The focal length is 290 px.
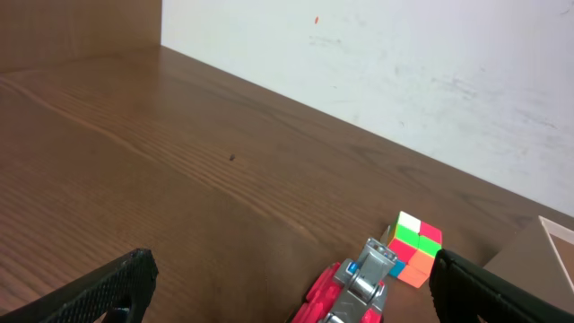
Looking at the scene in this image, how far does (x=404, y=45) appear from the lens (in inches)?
20.46

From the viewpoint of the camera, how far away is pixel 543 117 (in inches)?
19.51

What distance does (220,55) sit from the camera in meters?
0.656

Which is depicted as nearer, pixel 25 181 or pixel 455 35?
pixel 25 181

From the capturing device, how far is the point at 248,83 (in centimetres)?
64.8

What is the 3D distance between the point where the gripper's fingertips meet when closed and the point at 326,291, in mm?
139

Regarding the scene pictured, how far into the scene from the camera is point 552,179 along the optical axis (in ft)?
1.752

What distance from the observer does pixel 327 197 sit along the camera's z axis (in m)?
0.396

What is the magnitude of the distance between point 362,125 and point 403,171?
147 mm

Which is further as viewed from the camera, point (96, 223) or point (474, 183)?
point (474, 183)

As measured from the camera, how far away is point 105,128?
0.388m

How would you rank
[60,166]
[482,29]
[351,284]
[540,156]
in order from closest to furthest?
[351,284], [60,166], [482,29], [540,156]

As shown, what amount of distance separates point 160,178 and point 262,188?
12.2 centimetres

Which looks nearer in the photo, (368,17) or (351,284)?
(351,284)

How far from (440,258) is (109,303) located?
0.094m

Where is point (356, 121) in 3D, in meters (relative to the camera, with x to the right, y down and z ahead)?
(0.142, -0.086, 0.615)

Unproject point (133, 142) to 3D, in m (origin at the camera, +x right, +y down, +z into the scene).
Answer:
(-0.205, -0.026, 0.382)

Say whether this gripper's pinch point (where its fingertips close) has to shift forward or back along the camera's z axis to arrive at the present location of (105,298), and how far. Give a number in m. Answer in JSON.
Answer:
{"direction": "back", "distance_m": 0.020}

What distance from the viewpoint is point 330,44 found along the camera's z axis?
0.564 meters

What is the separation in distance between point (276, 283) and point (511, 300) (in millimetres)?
233

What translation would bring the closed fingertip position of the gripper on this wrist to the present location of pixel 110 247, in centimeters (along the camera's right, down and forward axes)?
(-15.8, 4.2, 16.2)

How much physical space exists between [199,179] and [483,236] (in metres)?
0.407

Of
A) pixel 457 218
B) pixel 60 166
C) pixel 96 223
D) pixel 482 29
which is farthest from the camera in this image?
pixel 482 29

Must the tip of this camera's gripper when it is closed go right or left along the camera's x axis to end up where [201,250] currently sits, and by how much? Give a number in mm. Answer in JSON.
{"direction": "left", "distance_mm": 83}

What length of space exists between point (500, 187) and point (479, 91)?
7.83 inches

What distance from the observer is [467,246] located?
15.44 inches

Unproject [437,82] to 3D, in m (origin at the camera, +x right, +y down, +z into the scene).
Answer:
(0.270, -0.144, 0.528)
